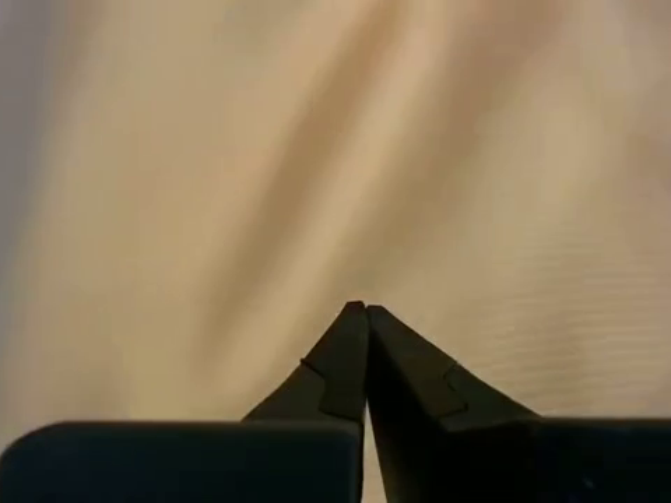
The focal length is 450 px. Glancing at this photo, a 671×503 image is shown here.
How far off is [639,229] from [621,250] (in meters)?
0.014

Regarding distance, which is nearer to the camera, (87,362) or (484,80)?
(87,362)

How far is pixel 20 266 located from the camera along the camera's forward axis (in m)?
0.132

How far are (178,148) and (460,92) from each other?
108 mm

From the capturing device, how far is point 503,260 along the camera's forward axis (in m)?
0.174

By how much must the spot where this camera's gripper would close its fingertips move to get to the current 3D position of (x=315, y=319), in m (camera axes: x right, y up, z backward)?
(-0.017, -0.004, -0.044)

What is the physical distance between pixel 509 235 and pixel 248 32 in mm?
121

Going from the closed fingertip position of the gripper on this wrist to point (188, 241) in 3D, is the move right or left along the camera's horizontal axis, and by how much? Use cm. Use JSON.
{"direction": "left", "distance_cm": 5.7}

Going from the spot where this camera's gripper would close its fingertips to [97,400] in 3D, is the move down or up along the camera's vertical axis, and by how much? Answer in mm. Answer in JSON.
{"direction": "down", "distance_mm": 26}

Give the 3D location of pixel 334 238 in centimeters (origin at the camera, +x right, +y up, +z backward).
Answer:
(0.0, 0.5, -15.8)

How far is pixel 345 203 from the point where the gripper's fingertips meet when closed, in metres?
0.063

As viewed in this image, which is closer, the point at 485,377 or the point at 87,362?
the point at 87,362

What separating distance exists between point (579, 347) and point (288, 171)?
0.431ft

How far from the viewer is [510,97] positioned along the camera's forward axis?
18.2 centimetres

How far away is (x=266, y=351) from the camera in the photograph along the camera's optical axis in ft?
0.485

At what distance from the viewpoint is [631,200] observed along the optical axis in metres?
0.192

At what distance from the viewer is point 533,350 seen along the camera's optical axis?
17.3cm

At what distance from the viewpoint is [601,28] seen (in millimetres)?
198

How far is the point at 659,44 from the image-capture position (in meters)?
0.205

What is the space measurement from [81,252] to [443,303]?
121mm

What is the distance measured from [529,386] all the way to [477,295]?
0.040 m

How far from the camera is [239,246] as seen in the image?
0.490 feet

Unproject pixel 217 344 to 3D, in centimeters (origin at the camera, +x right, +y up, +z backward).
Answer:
(-3.8, -3.0, -14.4)

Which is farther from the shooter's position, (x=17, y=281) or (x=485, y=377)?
(x=485, y=377)

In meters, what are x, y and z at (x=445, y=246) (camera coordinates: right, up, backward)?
(0.040, 0.002, -0.168)
